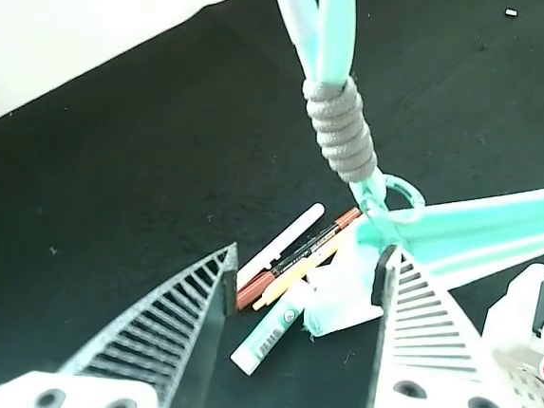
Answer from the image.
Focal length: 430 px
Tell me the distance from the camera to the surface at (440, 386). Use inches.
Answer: Around 3.1 inches
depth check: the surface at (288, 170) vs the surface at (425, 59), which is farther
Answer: The surface at (425, 59)
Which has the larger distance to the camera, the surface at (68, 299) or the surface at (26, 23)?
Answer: The surface at (26, 23)
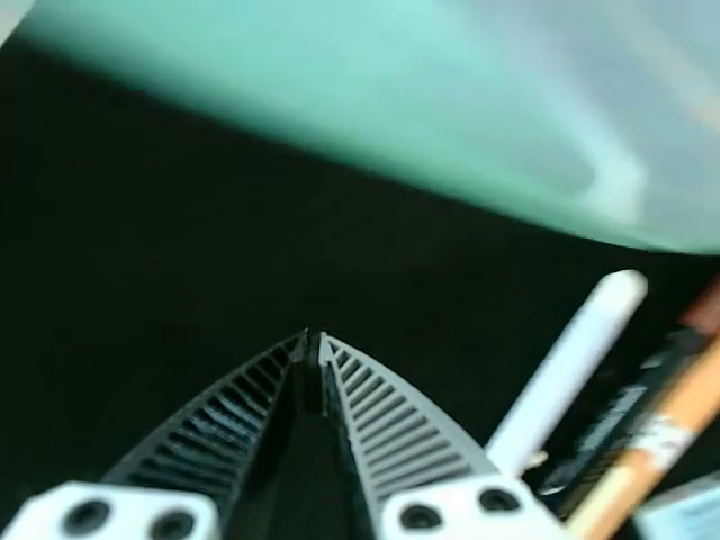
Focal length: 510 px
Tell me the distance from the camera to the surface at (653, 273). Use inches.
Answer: Around 6.2 inches
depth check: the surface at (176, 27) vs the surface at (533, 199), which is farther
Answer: The surface at (176, 27)
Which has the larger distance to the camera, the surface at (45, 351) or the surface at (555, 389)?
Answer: The surface at (45, 351)
